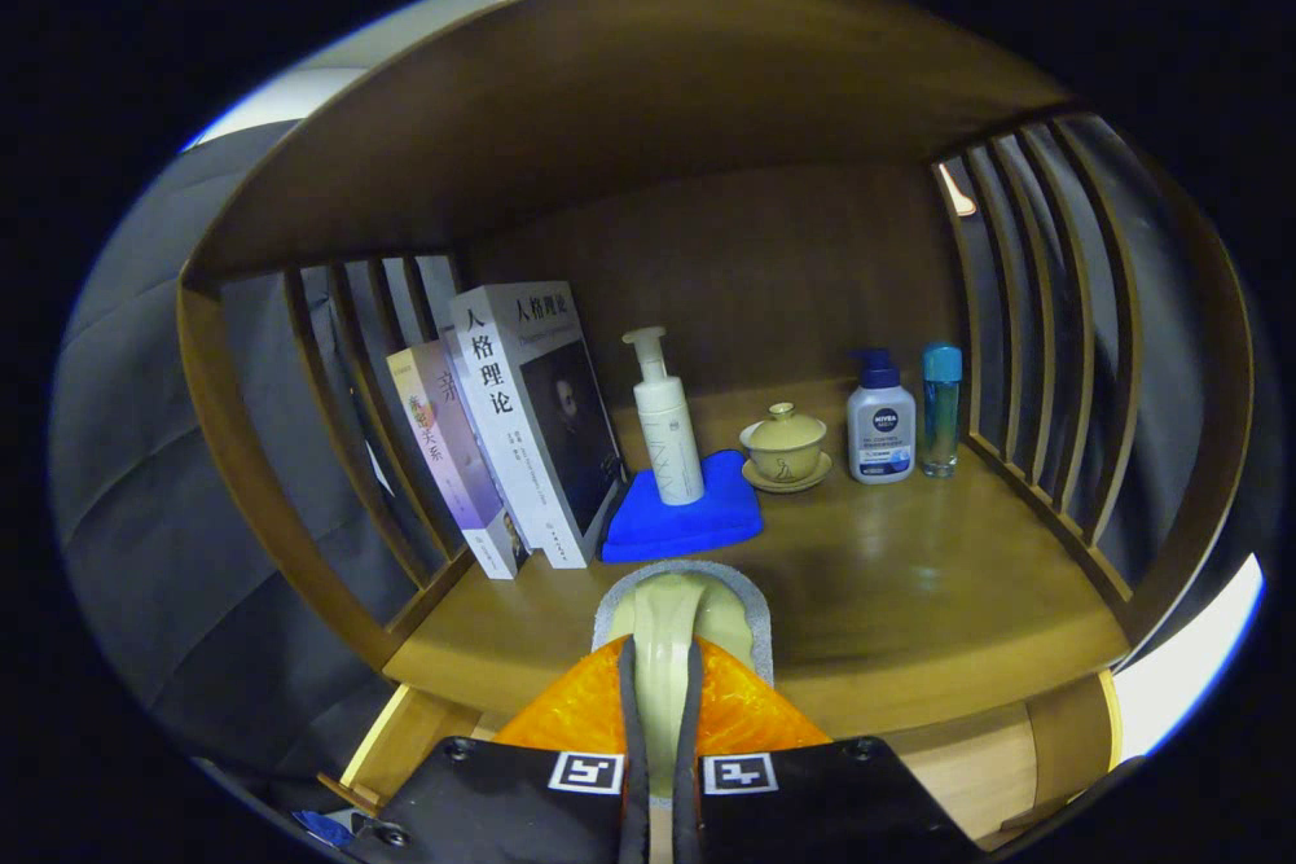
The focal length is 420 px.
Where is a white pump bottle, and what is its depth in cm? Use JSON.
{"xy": [663, 408], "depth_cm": 34.2}
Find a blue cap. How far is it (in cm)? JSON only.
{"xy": [939, 356], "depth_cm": 28.5}
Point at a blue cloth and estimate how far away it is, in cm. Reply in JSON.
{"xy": [657, 531], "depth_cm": 33.4}
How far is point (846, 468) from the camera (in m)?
0.397
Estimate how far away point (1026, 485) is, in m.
0.263
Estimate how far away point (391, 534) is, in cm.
28.7
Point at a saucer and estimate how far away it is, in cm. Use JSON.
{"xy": [824, 466], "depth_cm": 38.0}
